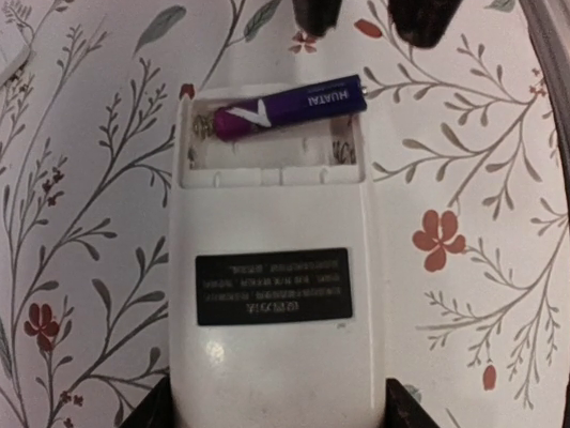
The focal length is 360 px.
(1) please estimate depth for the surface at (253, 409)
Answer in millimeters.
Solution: roughly 77 millimeters
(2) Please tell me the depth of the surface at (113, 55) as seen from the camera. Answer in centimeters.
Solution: roughly 11.8 centimeters
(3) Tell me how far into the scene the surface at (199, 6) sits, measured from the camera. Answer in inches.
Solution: roughly 4.8 inches
